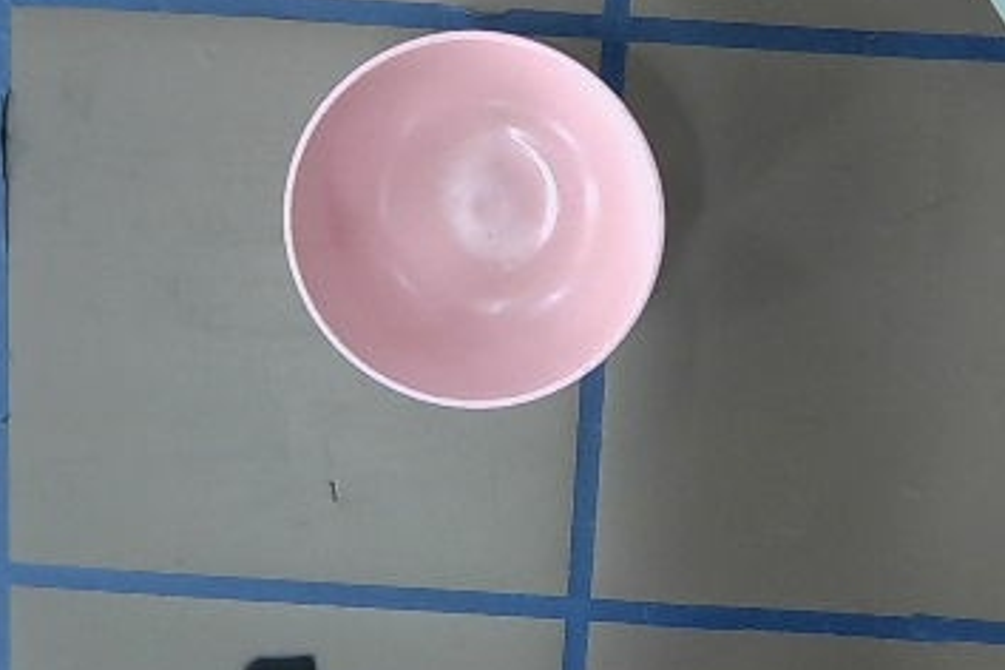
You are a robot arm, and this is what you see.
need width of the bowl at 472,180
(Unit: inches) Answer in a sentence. The span of the bowl at 472,180 from edge to edge is 5.3 in.
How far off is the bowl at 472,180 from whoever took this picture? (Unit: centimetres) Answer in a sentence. From where the picture was taken, the bowl at 472,180 is about 50.9 cm away.
